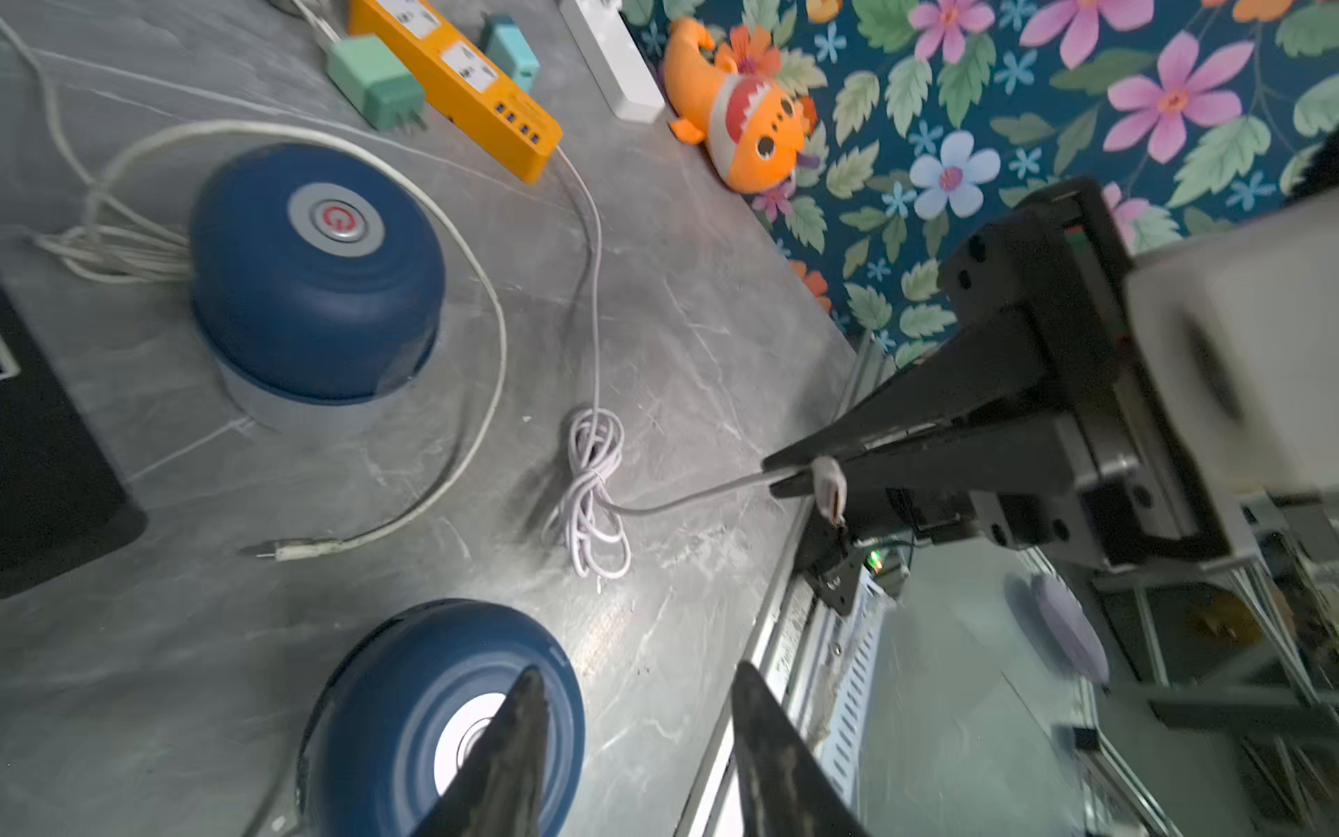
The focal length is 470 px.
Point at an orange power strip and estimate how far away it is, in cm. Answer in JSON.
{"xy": [476, 97], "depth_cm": 35.5}
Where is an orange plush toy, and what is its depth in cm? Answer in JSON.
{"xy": [736, 111], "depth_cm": 52.9}
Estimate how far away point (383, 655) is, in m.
0.140
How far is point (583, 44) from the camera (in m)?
0.506
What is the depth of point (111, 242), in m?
0.223
